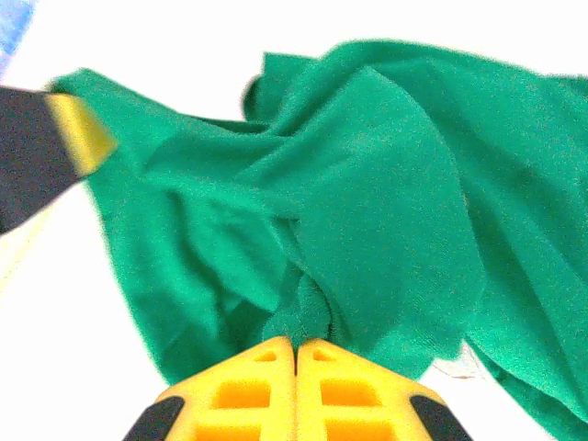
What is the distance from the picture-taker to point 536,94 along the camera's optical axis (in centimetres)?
21.3

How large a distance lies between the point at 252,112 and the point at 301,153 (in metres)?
0.17

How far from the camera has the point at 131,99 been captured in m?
0.16

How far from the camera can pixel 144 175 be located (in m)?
0.15

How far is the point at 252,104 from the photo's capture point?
0.31m

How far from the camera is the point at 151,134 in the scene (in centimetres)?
15.2

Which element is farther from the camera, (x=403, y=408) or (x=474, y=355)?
(x=474, y=355)

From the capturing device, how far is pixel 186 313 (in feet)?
0.66

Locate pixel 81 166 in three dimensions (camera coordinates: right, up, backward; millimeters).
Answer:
(-91, 24, -157)

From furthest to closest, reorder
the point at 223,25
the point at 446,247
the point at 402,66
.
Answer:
the point at 223,25 → the point at 402,66 → the point at 446,247

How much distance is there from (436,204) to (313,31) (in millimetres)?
253

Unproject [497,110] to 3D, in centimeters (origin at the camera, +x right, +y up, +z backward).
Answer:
(12.2, 6.5, -21.0)

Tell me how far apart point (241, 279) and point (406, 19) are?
258mm

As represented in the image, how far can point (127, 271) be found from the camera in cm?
19.2

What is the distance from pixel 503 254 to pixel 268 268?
0.414ft

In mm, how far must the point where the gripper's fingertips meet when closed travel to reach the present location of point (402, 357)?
61

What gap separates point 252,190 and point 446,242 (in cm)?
8.2

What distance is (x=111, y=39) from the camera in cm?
44.2

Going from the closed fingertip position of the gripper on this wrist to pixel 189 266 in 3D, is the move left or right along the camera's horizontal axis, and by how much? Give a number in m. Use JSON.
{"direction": "left", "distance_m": 0.057}

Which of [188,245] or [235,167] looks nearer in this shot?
[235,167]

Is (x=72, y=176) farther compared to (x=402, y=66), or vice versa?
(x=402, y=66)

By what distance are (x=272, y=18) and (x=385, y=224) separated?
0.988ft

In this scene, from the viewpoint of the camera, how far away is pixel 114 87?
0.537ft

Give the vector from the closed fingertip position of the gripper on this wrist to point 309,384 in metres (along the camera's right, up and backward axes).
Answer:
(0.002, 0.005, 0.026)

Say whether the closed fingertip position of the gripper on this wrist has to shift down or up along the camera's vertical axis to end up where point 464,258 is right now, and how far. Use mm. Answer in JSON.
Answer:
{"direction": "up", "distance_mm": 20}

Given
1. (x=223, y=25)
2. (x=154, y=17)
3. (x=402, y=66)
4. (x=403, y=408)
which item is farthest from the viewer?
(x=154, y=17)

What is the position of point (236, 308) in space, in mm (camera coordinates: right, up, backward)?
(-30, -49, -207)
